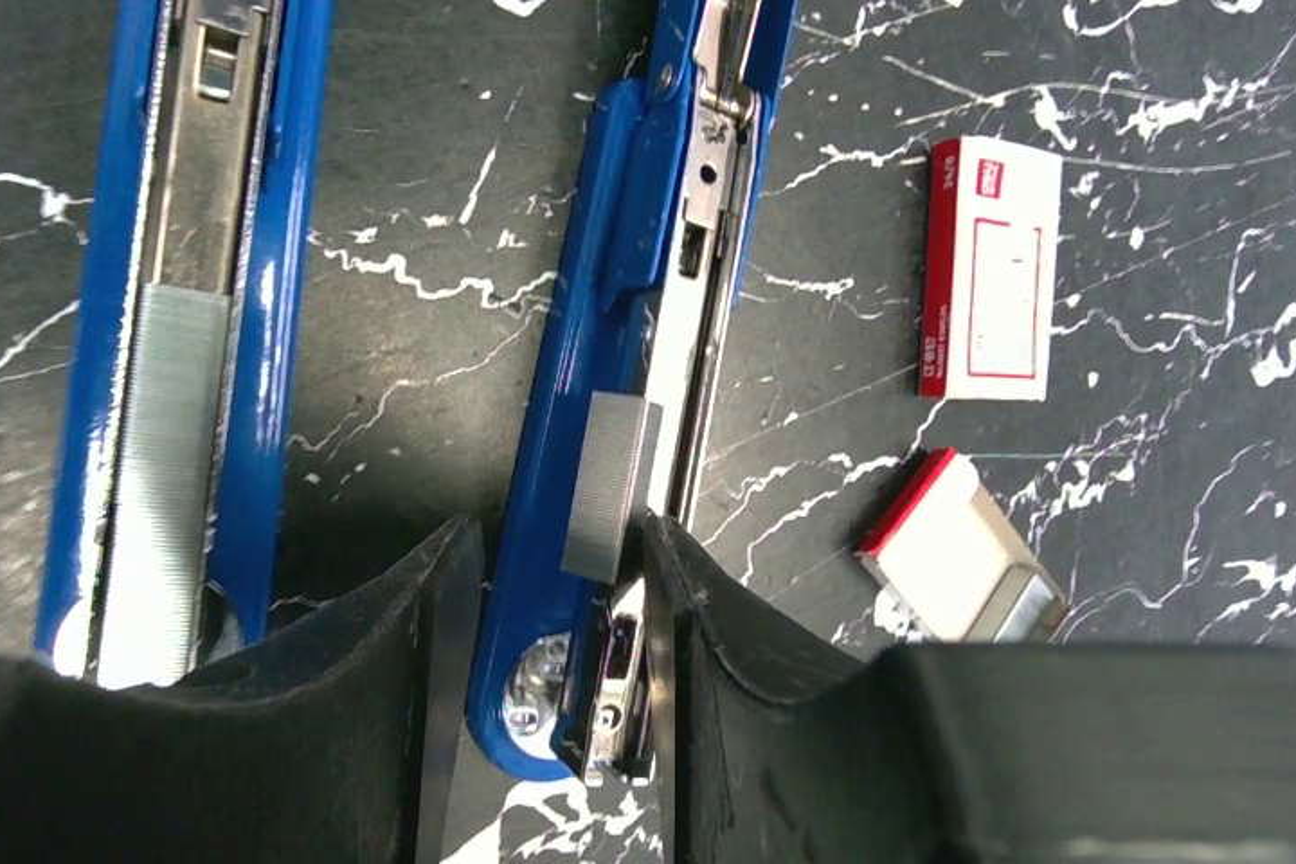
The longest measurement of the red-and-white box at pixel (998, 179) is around 6.8 centimetres.
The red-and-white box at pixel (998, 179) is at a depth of 20.7 centimetres.
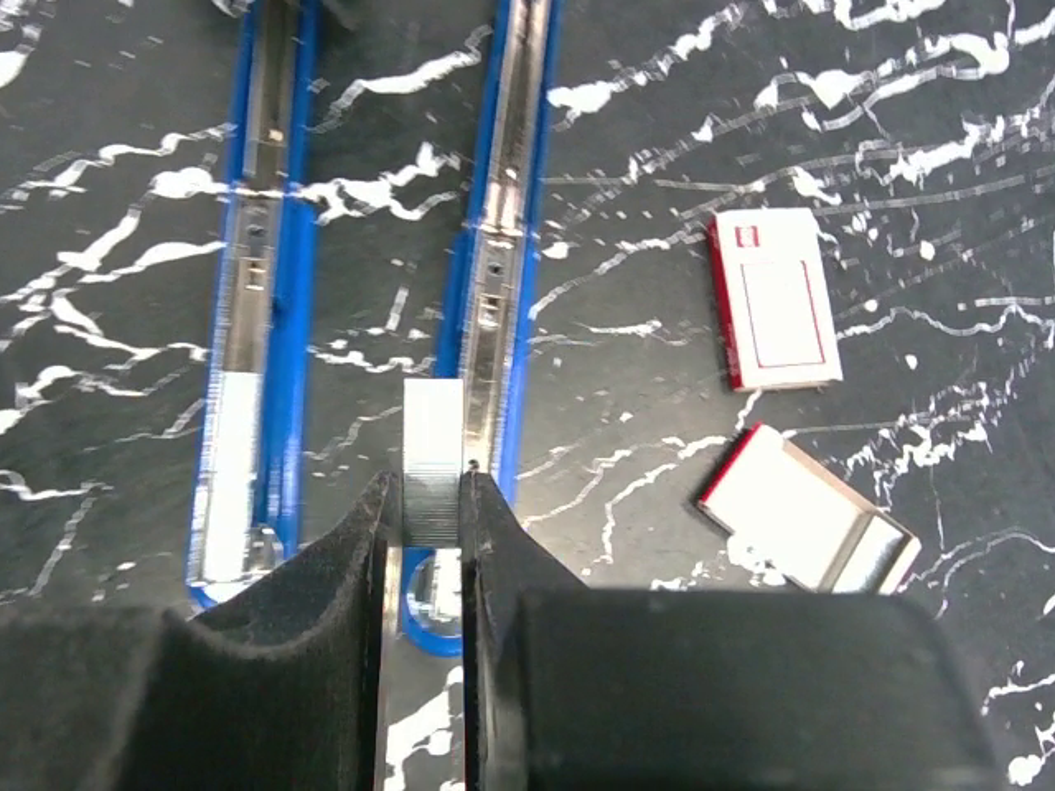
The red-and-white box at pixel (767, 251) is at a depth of 27.3 centimetres.
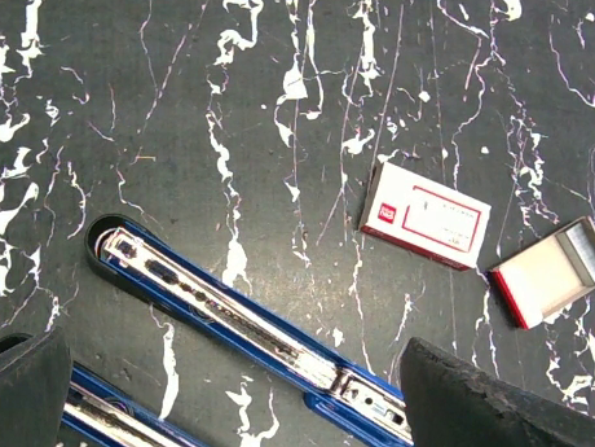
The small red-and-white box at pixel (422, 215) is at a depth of 31.0 centimetres.
